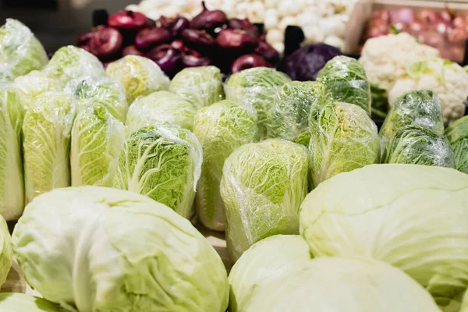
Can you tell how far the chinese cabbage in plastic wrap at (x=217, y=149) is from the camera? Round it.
1.3 m
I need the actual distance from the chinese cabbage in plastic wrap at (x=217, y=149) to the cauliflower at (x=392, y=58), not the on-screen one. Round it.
0.7 m
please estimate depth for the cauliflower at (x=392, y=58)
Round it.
1.8 m
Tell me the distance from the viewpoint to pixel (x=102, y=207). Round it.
1.0 m
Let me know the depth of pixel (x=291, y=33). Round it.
1.9 m
